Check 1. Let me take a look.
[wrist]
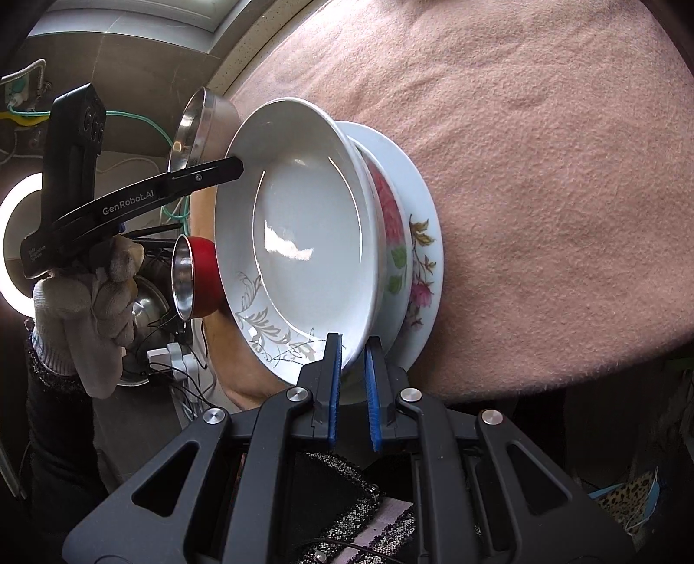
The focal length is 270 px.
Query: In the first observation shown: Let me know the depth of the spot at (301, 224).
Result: 7.1 inches
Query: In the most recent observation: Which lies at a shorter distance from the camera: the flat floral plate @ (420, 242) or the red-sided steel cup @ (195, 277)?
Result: the flat floral plate
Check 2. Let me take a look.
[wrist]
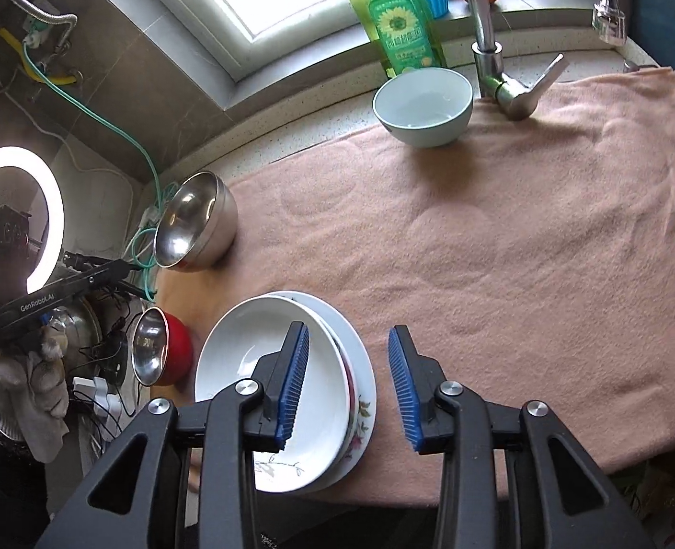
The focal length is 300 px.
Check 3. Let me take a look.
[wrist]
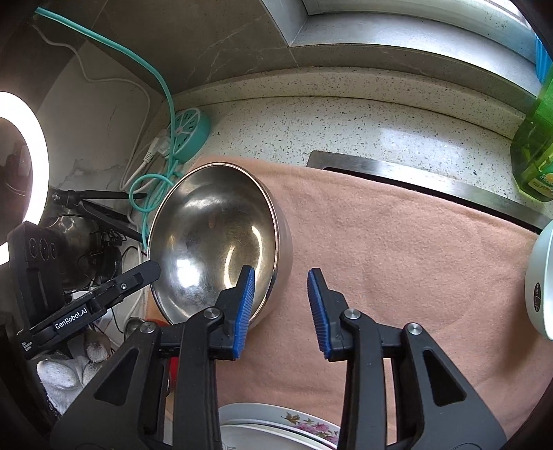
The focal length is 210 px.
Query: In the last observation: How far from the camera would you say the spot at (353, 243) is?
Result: 7.0 inches
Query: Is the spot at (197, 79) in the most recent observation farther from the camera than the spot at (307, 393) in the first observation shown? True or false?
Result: true
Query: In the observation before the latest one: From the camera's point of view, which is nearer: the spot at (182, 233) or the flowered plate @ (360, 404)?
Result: the flowered plate @ (360, 404)
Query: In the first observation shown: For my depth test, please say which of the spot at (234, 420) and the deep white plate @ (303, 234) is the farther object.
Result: the deep white plate @ (303, 234)
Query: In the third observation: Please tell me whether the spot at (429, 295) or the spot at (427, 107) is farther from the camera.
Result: the spot at (427, 107)
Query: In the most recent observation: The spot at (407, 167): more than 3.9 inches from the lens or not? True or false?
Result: true
